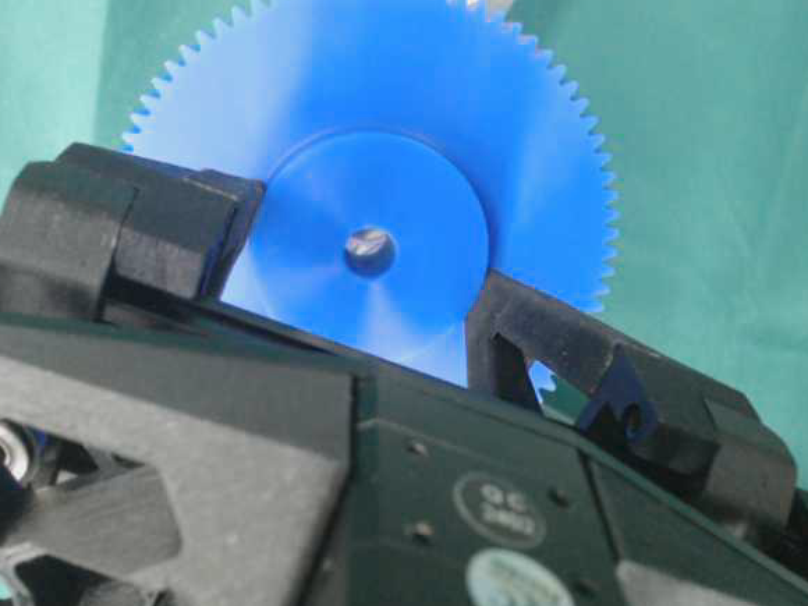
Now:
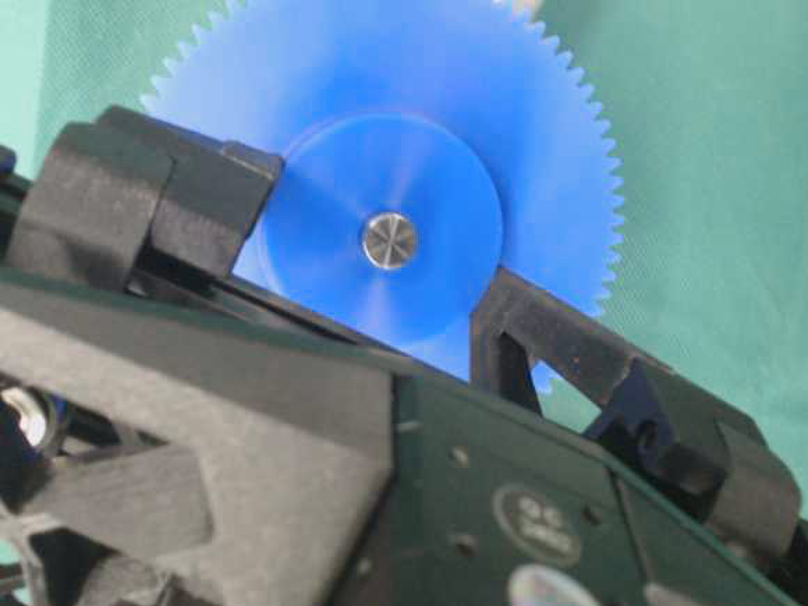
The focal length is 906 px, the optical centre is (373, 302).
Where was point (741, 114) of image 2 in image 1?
[709, 85]
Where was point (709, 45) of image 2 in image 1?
[689, 21]
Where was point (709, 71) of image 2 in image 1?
[687, 44]
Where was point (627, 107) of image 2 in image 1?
[615, 69]
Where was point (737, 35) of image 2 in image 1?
[713, 16]
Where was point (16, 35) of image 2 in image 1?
out of view
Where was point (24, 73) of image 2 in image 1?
out of view
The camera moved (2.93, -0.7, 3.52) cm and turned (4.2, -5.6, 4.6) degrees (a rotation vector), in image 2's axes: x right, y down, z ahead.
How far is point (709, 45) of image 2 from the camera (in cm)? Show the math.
In image 1: (689, 21)
Lens distortion: small
Without the rotation = (689, 21) rotated by (-4.2, 5.6, -4.6) degrees = (762, 55)
Parallax in x = 762 - 709 = 53 px
Pixels from centre = 762 - 373 = 389 px
Depth = (focal length × move right - pixels from centre × move ahead) / parallax = (906 × 2.93 - 389 × 3.52) / 53 = (2654.58 - 1369.28) / 53 = 1285.3 / 53 = 24.3 cm
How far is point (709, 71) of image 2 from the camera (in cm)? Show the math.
In image 1: (687, 44)
Lens distortion: small
Without the rotation = (687, 44) rotated by (-4.2, 5.6, -4.6) degrees = (763, 78)
Parallax in x = 763 - 709 = 54 px
Pixels from centre = 763 - 373 = 390 px
Depth = (focal length × move right - pixels from centre × move ahead) / parallax = (906 × 2.93 - 390 × 3.52) / 54 = (2654.58 - 1372.8) / 54 = 1281.78 / 54 = 23.7 cm
